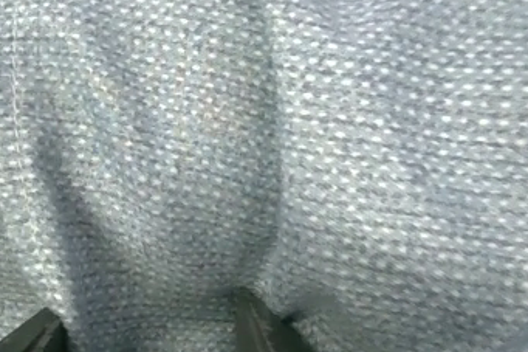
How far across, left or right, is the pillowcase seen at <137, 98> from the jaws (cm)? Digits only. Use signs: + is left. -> 0.3
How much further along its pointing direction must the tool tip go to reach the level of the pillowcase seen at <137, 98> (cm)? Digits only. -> 1.4
